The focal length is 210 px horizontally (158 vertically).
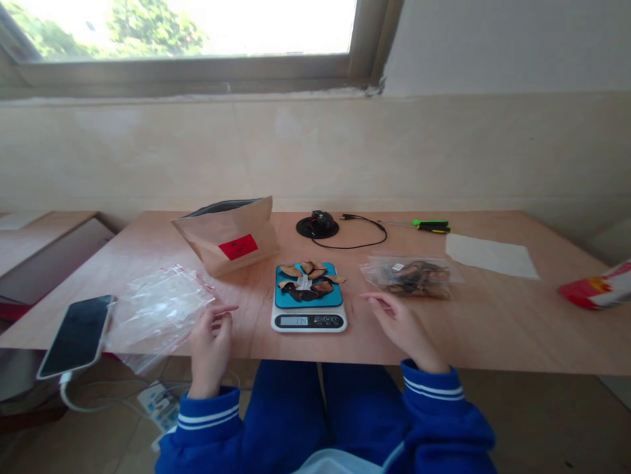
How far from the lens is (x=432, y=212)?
29.10 inches

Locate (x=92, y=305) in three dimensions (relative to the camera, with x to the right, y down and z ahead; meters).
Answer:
(-0.438, 0.178, 0.365)

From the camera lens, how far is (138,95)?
41.1cm

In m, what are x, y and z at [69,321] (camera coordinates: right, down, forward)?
(-0.452, 0.206, 0.337)

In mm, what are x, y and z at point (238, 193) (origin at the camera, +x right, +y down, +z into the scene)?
(-241, -180, 628)

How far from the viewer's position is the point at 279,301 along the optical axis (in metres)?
0.389

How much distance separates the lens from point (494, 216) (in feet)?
2.423

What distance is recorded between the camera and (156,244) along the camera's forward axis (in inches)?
20.72

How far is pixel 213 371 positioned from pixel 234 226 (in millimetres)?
272

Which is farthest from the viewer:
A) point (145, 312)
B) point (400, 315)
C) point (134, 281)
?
point (134, 281)

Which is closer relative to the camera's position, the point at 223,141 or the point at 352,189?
the point at 223,141

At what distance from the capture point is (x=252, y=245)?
417mm

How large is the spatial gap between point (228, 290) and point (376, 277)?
309 millimetres

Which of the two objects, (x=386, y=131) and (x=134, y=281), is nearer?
(x=134, y=281)

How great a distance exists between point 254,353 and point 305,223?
0.423m

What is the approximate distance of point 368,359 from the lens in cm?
34.8

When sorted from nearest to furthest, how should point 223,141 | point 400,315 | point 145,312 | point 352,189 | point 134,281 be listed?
point 400,315 → point 145,312 → point 134,281 → point 223,141 → point 352,189

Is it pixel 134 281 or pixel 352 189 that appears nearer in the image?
pixel 134 281

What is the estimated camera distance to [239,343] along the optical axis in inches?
13.57

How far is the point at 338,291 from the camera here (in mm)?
409

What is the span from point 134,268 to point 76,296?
0.371 feet

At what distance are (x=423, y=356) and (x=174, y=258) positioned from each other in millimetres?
562

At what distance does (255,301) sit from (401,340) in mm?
266
